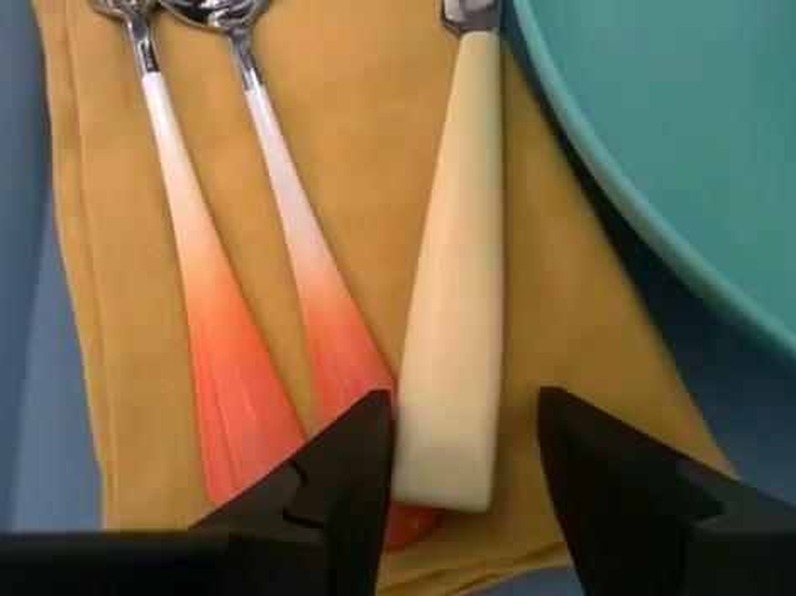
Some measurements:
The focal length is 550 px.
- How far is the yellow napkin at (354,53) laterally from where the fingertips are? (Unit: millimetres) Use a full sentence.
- Measured left/right from the fingertips, the yellow napkin at (354,53) sits 24 millimetres left.
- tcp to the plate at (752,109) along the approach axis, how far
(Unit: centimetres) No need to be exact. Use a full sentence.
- The plate at (752,109) lies ahead of the gripper tips, along the gripper axis, by 4 centimetres.
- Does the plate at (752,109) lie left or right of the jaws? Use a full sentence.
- In the photo, the plate at (752,109) is found to the right of the gripper.
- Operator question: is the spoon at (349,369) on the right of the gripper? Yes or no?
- no
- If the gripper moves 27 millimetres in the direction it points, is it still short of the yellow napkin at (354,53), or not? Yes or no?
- yes
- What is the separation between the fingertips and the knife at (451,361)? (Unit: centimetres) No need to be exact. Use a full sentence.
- The straight-line distance between the gripper tips and the knife at (451,361) is 1 centimetre.
